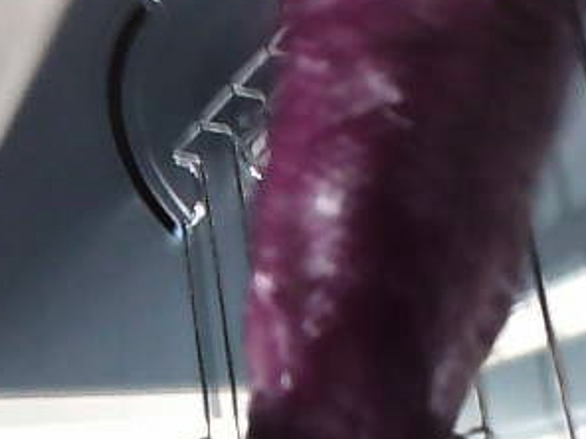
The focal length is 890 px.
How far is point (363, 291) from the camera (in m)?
0.116
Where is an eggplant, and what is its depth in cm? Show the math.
Position in the image: (424, 20)
Opposite edges: (253, 241), (523, 268)
Size in the image = sqrt((523 - 253)**2 + (268 - 241)**2) = 271 px
Physical size ~ 3.9 cm
Depth = focal length * physical size / size in the image = 890 * 3.9 / 271 = 12.8 cm
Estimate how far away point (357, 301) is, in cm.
11.6
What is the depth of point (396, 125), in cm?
11.6
